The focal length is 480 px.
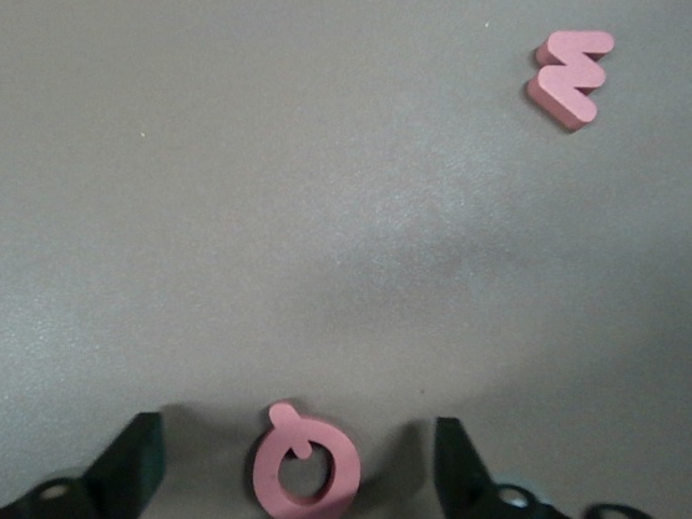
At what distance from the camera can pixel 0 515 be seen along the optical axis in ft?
0.340

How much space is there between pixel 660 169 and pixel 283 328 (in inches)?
5.93

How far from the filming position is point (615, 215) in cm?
17.8

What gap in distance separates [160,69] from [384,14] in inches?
3.26

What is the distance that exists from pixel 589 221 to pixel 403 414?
0.315 feet

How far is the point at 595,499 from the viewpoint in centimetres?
16.4

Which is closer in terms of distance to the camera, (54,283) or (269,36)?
(54,283)

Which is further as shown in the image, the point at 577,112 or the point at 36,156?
the point at 577,112

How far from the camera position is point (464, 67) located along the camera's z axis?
7.01 inches

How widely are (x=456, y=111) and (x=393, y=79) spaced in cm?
2.6

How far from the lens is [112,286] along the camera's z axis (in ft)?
0.499

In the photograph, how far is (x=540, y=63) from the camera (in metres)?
0.182

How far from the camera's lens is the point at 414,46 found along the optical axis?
17.7cm

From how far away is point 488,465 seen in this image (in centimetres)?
16.1

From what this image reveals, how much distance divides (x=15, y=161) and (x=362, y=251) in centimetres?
11.7

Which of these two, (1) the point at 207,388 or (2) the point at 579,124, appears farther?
(2) the point at 579,124

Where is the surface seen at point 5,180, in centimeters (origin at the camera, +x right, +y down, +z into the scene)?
(-11.0, -2.6, 15.1)

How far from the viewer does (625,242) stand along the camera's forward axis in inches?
6.97

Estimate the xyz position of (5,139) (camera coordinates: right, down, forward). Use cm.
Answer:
(-11.1, -3.9, 15.3)

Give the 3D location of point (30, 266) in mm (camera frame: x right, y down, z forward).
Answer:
(-100, 2, 149)

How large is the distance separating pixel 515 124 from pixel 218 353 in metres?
0.132
